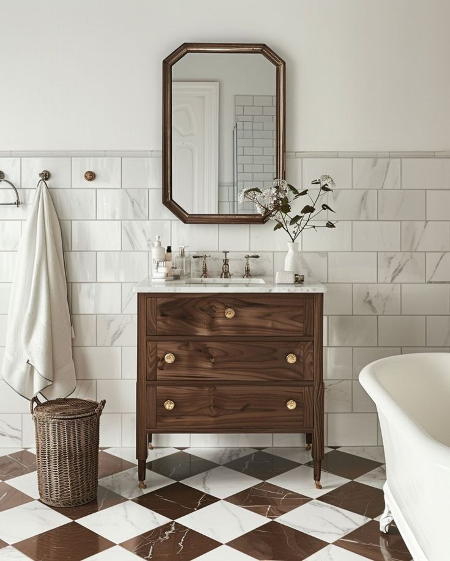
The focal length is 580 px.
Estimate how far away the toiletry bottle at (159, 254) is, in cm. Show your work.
Edge pixels: (157, 235), (159, 278)
True size ~ 20.9 cm
Apparent size = sqrt((159 - 157)**2 + (278 - 235)**2) = 43 px
Distance from the camera = focal length * true size / apparent size = 580 * 20.9 / 43 = 281.9 cm
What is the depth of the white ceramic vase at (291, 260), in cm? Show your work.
Edge pixels: (292, 242), (294, 274)
True size ~ 15.8 cm
Apparent size = sqrt((294 - 292)**2 + (274 - 242)**2) = 32 px
Distance from the camera = focal length * true size / apparent size = 580 * 15.8 / 32 = 286.4 cm
